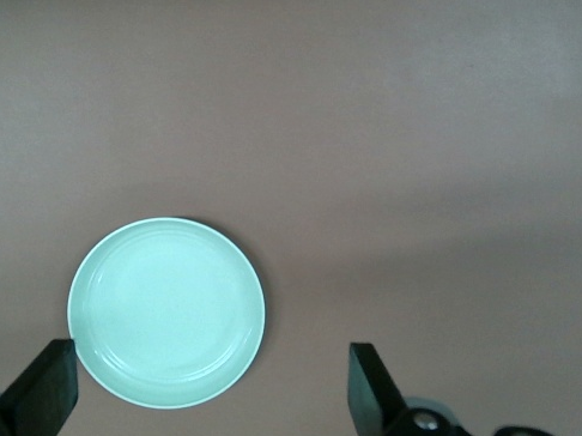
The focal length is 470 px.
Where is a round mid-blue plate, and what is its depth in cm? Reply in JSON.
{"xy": [168, 307], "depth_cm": 48.8}
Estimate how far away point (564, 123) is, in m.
0.486
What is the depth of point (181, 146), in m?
0.481
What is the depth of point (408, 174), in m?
0.487
